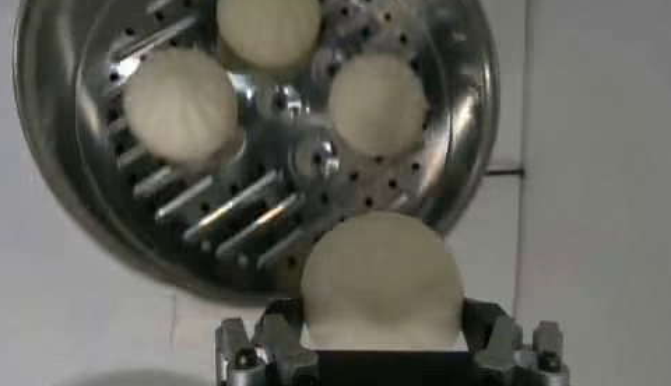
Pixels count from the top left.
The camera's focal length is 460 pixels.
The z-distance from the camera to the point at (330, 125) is 0.364 m.
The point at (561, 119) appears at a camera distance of 0.491 m.
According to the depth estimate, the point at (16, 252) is 0.446 m from the camera.
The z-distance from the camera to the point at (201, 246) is 0.338 m.
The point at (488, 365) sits 0.145 m from the camera.
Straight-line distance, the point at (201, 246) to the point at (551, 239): 0.359 m.
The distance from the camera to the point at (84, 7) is 0.320 m.
